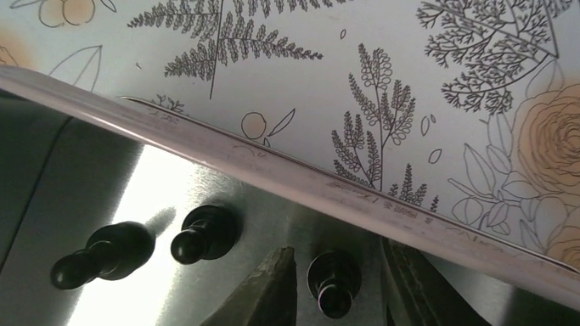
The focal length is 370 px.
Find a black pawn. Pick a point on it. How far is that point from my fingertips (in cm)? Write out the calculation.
Where the fingertips would meet: at (347, 267), depth ≈ 9.5 cm
Black pawn: at (204, 242), depth ≈ 9.4 cm
Ahead = object depth − fingertip depth = 9.4 − 9.5 = -0.1 cm
Right of the fingertips ≈ -3.7 cm
Down from the fingertips ≈ -0.7 cm
Total distance = √(ahead² + right² + down²) = √((-0.1)² + (-3.7)² + (-0.7)²) = 3.8 cm
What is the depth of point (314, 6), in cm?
11.7
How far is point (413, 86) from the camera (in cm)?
11.7
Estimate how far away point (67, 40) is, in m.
0.114
